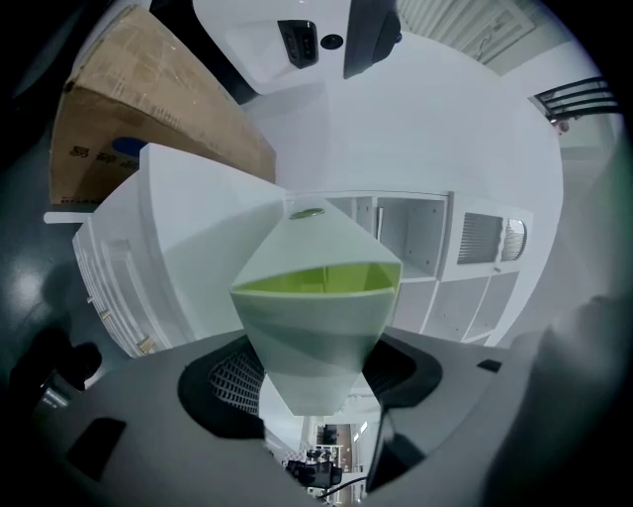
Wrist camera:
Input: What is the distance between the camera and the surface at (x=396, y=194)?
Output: 36.9 centimeters or so.
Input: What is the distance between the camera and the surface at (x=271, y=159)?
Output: 50.0 centimeters or so.
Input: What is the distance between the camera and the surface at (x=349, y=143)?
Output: 54.1 centimeters or so.
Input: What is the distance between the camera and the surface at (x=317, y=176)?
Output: 58.6 centimeters or so.
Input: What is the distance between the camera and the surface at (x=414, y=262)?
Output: 54.7 centimeters or so.
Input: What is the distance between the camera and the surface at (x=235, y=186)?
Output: 17.3 centimeters or so.
